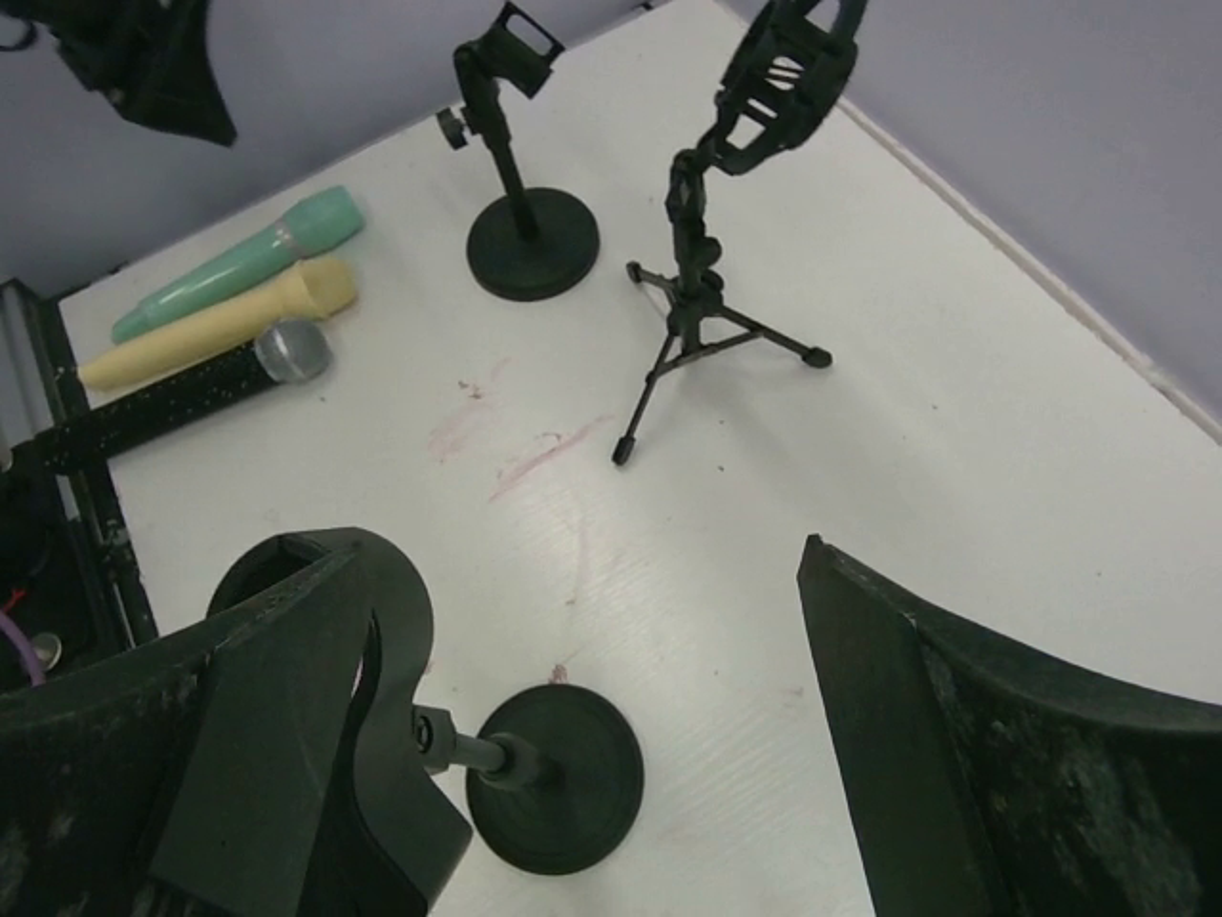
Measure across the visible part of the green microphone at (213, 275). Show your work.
Physical size ≈ 22.8 cm
Edge pixels: (113, 326), (355, 205)
Size in pixels = √((355 - 113)² + (326 - 205)²) = 271 px
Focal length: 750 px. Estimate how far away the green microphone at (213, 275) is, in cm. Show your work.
Depth = focal length · physical size / size in pixels = 750 · 22.8 / 271 = 63.1 cm
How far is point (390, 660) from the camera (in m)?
0.173
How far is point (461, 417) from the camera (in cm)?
58.6
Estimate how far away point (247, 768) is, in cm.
9.8
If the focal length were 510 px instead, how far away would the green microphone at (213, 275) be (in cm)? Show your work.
Depth = focal length · physical size / size in pixels = 510 · 22.8 / 271 = 42.9 cm
